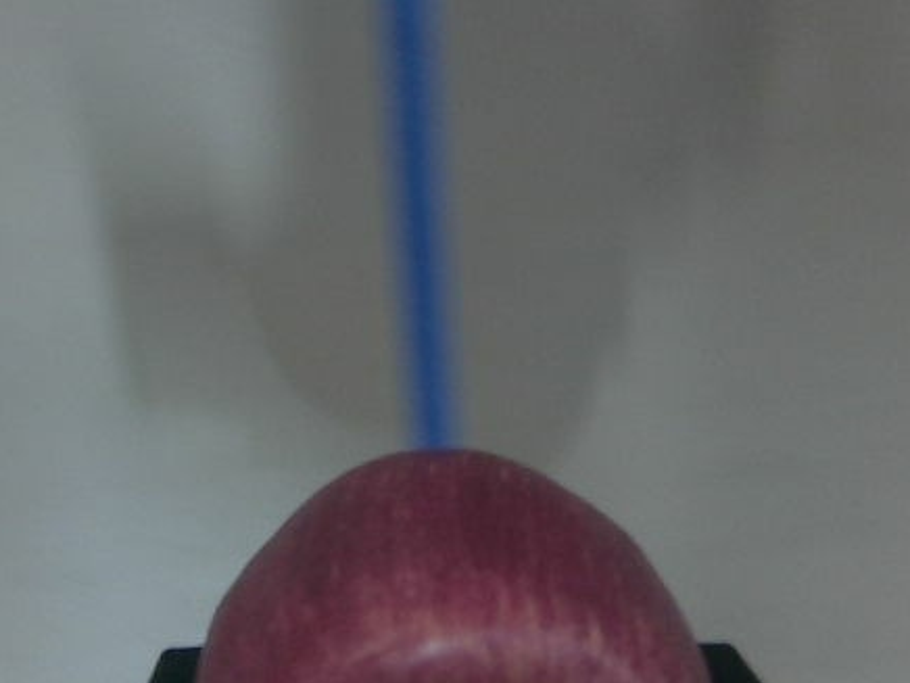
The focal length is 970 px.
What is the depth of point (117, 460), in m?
0.221
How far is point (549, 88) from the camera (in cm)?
20.4
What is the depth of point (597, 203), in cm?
21.3
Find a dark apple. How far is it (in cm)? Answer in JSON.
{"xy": [449, 654], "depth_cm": 12.2}
